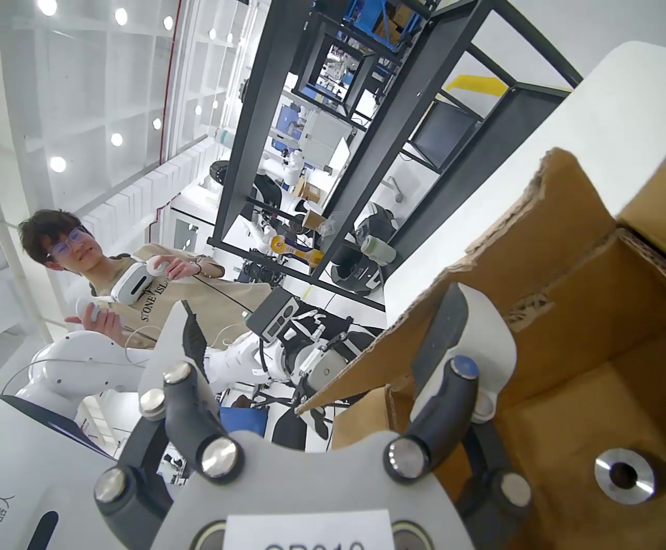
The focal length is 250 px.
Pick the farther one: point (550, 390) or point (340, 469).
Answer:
point (550, 390)
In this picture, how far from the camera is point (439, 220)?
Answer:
83.7 centimeters
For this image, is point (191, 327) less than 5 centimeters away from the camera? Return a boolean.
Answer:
false
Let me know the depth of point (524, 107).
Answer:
67.4 centimeters
